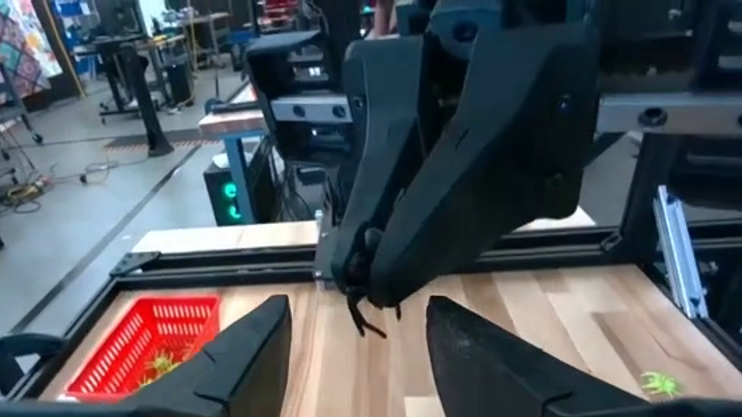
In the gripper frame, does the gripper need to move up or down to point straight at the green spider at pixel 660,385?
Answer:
Down
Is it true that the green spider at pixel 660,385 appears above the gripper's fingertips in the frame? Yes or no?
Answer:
No
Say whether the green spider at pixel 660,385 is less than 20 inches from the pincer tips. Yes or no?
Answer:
Yes
